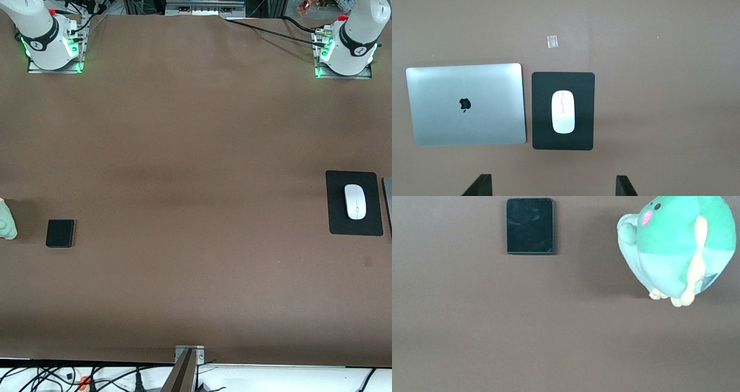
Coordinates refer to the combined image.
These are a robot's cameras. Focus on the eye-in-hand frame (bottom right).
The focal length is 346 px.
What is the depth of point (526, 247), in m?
0.526
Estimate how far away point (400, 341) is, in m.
0.578
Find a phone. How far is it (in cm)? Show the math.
Position in the image: (531, 226)
Endpoints: (530, 198), (530, 254)
Span in pixels = 254 - 198 = 56 px
True span ≈ 8.4 cm
Depth = focal length * true span / span in pixels = 346 * 8.4 / 56 = 51.9 cm
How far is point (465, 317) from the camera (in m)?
0.563
